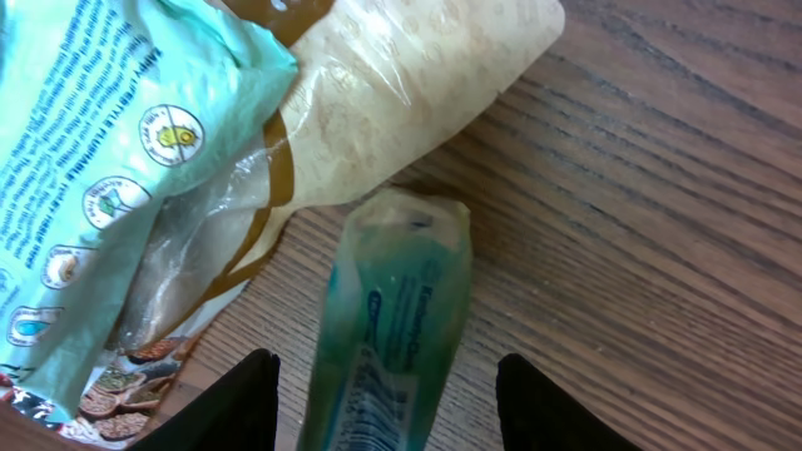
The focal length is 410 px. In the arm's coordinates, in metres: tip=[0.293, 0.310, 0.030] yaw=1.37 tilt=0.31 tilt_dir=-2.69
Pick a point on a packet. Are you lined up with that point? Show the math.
Packet: pixel (399, 282)
Going straight down, the gripper lands at: (396, 372)
Error right in the picture: about 0.003 m
Error up in the picture: about 0.028 m
Picture right, in the arm's axes = (cos(yaw), sin(yaw)) = (cos(1.37), sin(1.37)) = (0.199, 0.980)
Picture up, in the arm's axes = (-sin(yaw), cos(yaw)) = (-0.980, 0.199)
Move = error right * picture right + error up * picture up = 0.003 * (0.199, 0.980) + 0.028 * (-0.980, 0.199) = (-0.027, 0.009) m
New position = tip + move = (0.293, 0.310) + (-0.027, 0.009) = (0.266, 0.319) m
Length of the move = sqrt((-0.027)^2 + 0.009^2) = 0.028 m
Lined up (within 0.02 m)? 0.028 >= 0.02, so no
